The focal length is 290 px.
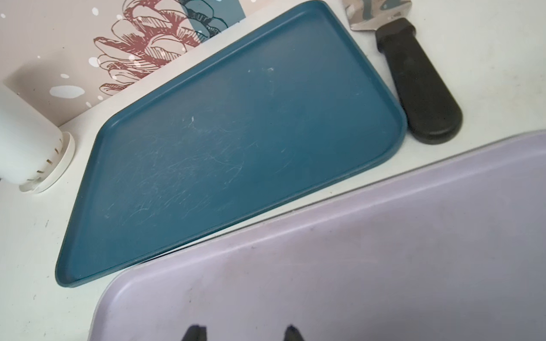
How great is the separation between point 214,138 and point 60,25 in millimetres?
365

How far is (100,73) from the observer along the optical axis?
0.508m

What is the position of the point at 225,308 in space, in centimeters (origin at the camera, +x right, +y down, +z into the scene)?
(-3.6, 9.7, 21.3)

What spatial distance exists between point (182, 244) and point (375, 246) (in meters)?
0.165

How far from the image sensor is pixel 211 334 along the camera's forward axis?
0.678 ft

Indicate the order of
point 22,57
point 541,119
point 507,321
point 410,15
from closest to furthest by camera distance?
point 507,321 → point 541,119 → point 410,15 → point 22,57

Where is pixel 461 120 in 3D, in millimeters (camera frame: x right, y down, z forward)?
(130, -32, 220)

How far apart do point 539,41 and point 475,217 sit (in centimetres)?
15.1

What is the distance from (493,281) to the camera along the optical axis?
0.553 feet

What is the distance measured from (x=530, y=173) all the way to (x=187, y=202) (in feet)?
0.852

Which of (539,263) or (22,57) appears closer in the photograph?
(539,263)

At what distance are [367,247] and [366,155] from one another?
0.072m

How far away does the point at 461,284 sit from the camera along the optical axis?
0.567ft

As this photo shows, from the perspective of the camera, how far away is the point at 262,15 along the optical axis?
17.83 inches

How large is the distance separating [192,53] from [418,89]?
1.205 ft

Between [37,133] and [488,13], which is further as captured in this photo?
[37,133]

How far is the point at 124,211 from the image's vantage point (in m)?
0.318

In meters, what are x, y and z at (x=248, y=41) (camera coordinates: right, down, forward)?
(-0.037, -0.168, 0.408)

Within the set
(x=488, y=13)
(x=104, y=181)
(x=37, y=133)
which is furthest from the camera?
(x=37, y=133)

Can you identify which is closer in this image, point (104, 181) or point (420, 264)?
point (420, 264)

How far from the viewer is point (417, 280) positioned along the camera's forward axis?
0.181 meters

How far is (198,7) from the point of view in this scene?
1.524 feet

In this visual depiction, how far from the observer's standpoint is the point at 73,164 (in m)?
0.444
